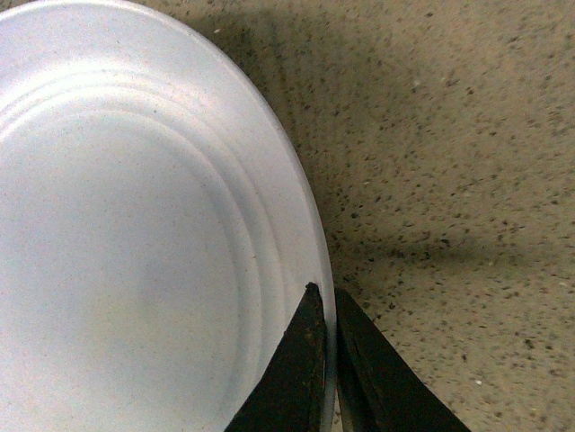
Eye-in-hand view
Which one is closer up, the grey speckled tabletop at (450, 135) or the spot at (135, 234)? Return JSON.
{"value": "spot at (135, 234)"}
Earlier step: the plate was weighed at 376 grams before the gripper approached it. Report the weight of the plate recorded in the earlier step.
376 grams
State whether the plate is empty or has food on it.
It is empty.
From the camera, how far is the surface at (308, 356) in m? Return JSON.
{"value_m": 0.072}
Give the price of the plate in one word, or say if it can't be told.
Unknown
What distance separates the surface at (83, 166) from the camera in m? Return JSON.
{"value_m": 0.140}
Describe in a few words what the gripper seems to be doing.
Gripping a plate by its rim.
